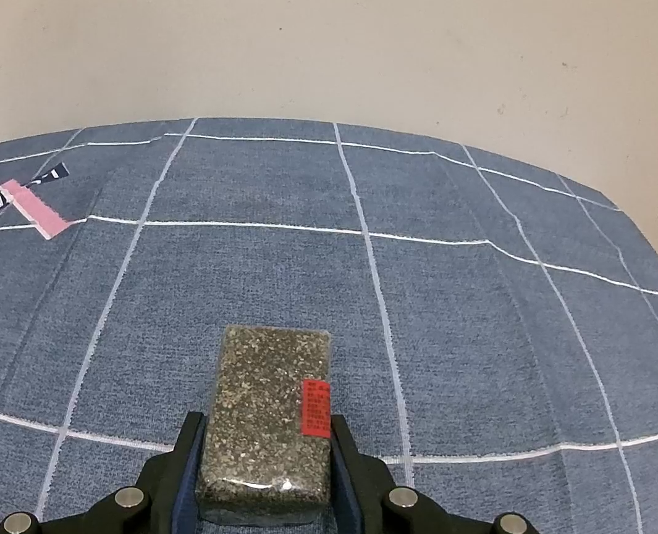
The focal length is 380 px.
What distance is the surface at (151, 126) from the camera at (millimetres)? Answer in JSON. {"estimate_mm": 302}
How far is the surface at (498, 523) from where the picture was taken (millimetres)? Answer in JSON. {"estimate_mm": 63}
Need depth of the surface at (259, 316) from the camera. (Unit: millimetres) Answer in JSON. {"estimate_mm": 157}
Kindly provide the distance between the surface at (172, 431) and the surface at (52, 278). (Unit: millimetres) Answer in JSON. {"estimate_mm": 110}
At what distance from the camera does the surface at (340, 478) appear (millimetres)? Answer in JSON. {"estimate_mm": 82}
